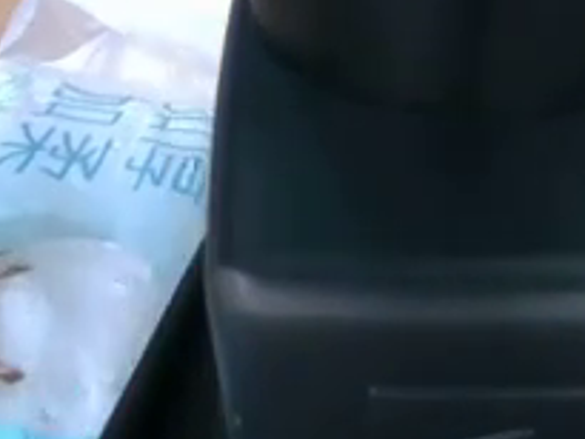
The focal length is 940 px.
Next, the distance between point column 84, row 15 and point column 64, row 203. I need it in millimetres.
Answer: About 85 millimeters apart.
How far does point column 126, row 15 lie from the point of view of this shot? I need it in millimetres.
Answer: It's 276 millimeters away.
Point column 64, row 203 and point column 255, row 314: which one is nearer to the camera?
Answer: Point column 255, row 314.
